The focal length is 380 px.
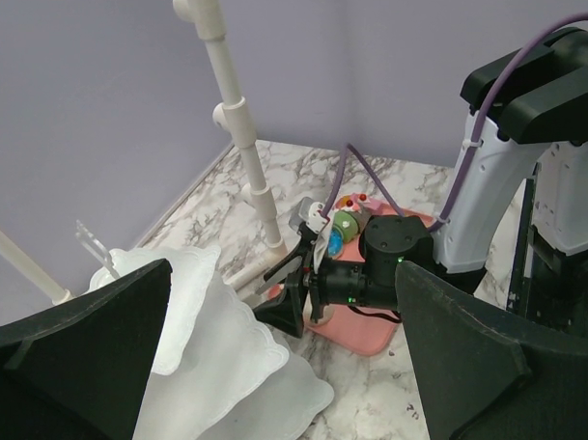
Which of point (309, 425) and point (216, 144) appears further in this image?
point (216, 144)

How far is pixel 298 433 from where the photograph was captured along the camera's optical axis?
0.496m

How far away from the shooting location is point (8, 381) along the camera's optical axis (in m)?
0.067

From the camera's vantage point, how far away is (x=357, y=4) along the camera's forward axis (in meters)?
0.706

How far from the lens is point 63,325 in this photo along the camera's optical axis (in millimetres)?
84

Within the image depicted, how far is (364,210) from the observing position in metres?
0.719

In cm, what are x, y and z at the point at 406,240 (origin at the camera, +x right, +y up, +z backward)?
(11.9, -2.2, -39.8)

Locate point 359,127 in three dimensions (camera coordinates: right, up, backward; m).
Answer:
(0.157, 0.221, -0.906)

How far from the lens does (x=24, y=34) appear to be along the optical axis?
579 mm

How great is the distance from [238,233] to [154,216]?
0.721 feet

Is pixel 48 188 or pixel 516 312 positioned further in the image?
pixel 48 188

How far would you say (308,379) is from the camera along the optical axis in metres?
0.544

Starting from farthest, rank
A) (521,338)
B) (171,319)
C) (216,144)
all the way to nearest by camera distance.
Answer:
(216,144) → (171,319) → (521,338)

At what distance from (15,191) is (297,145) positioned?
0.611 m

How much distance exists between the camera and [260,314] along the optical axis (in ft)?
1.620

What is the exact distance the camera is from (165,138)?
857 millimetres

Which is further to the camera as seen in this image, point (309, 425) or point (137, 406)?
point (309, 425)

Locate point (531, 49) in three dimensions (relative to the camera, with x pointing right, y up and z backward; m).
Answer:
(0.208, 0.149, -0.325)

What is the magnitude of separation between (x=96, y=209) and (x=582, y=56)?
77.3 centimetres

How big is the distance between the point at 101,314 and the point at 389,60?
779mm

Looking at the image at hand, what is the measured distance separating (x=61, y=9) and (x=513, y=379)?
2.568 feet

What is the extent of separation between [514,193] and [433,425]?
31.3 cm

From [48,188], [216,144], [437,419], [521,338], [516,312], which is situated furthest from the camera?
[216,144]
